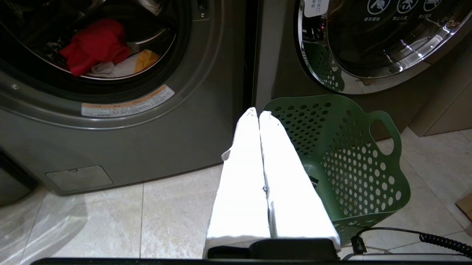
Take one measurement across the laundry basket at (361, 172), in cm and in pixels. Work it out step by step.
Real span ≈ 36.4 cm
Opposite edges: (317, 95), (387, 216)
Span in the image = √((387 − 317)² + (216 − 95)²) = 140 px
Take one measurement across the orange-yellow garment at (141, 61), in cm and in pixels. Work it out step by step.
Real span ≈ 7.5 cm
Opposite edges: (134, 69), (153, 52)
Span in the image = √((153 − 134)² + (69 − 52)²) = 25 px
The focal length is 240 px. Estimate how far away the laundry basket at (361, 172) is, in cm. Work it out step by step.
Distance = focal length × real span / span in the image = 240 × 36.4 / 140 = 62.4 cm
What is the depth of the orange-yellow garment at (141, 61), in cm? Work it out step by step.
Distance = focal length × real span / span in the image = 240 × 7.5 / 25 = 72.0 cm
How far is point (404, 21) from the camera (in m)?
0.59
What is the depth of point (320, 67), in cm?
63.4
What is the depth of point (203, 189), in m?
0.84
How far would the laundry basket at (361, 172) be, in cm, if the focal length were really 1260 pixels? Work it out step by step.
Distance = focal length × real span / span in the image = 1260 × 36.4 / 140 = 327.6 cm
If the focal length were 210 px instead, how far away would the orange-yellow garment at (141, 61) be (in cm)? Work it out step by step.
Distance = focal length × real span / span in the image = 210 × 7.5 / 25 = 63.0 cm
